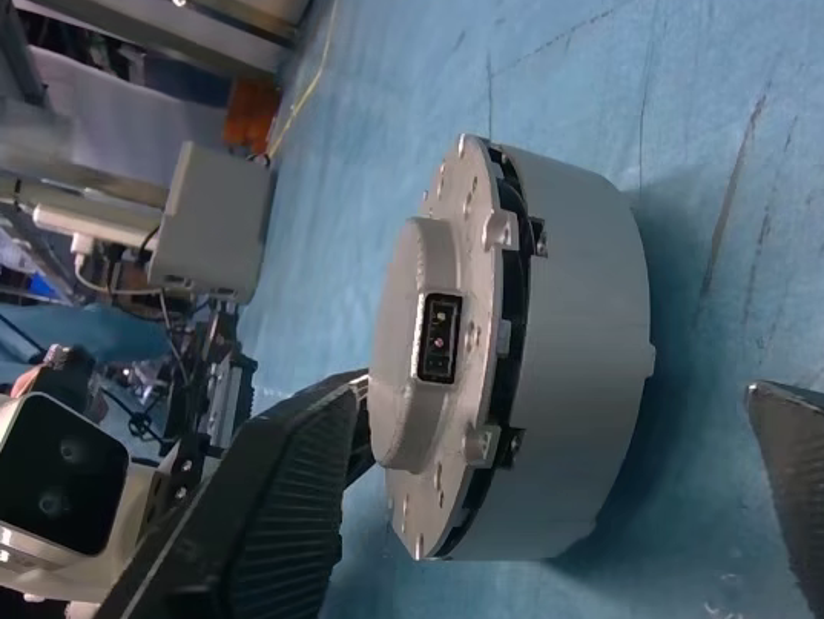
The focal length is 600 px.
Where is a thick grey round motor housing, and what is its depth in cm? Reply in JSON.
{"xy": [513, 358], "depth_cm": 9.7}
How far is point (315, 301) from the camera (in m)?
0.425
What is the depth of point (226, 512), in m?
0.065
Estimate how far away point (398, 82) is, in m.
0.349
